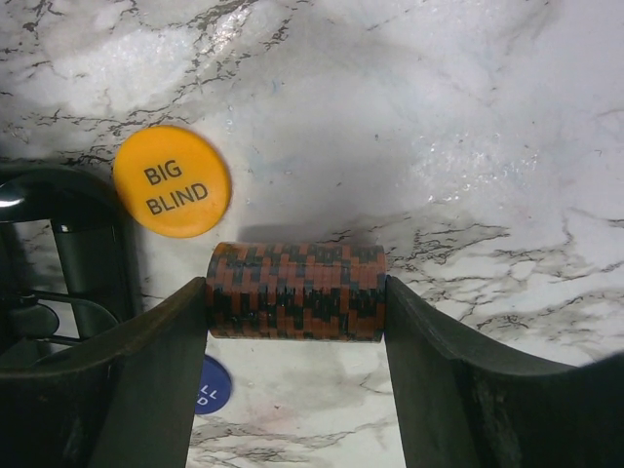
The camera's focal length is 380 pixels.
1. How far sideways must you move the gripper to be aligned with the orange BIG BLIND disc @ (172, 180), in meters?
left 0.053 meters
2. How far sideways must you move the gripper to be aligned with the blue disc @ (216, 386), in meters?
left 0.049 meters
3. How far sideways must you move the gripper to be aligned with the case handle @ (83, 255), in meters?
left 0.090 meters
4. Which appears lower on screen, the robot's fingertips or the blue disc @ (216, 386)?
the blue disc @ (216, 386)
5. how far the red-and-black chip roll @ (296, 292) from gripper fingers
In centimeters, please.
1.4 centimeters
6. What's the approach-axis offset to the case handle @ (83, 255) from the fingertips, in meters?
0.014 meters
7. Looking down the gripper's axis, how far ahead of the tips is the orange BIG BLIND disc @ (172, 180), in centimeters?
3.9 centimeters
